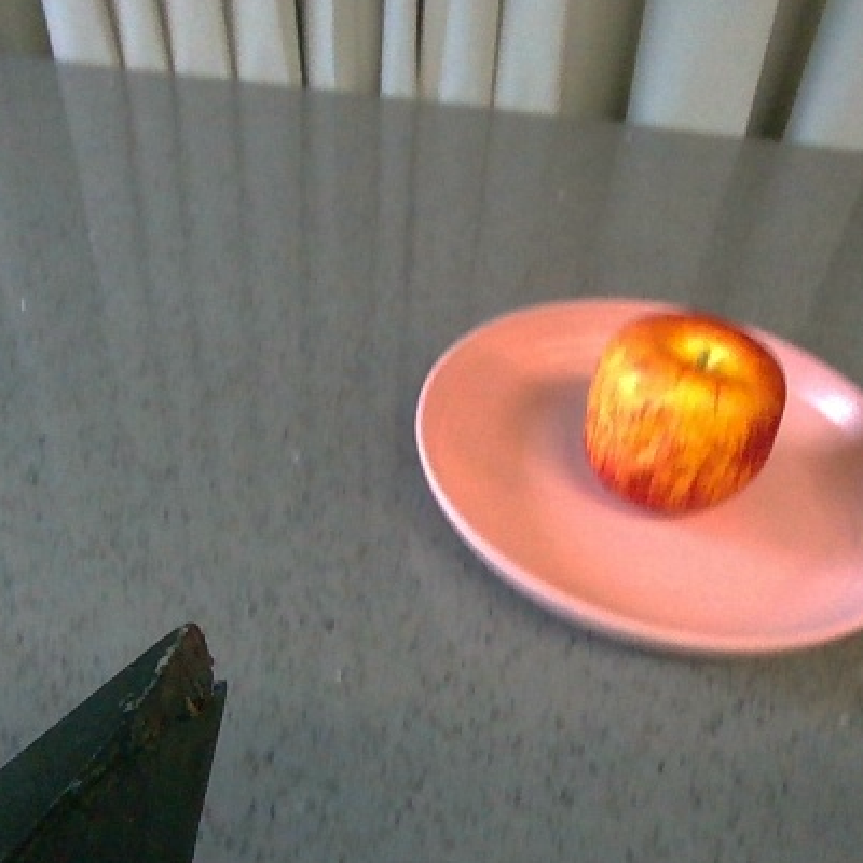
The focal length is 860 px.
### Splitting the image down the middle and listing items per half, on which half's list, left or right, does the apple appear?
Right

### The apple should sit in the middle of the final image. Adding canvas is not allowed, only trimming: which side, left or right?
Left

